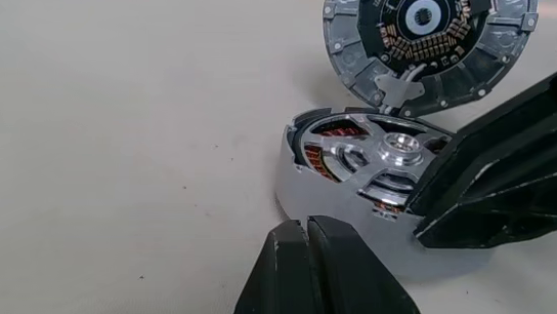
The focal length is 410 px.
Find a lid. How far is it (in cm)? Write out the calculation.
Position in the image: (431, 17)
Edge pixels: (324, 26), (534, 26)
Size in the image = 534 - 324 = 210 px
True size ≈ 9.0 cm
Distance = focal length * true size / size in the image = 410 * 9.0 / 210 = 17.6 cm
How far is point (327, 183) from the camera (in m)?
0.142
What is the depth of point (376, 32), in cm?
18.9
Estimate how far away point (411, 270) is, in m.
0.145
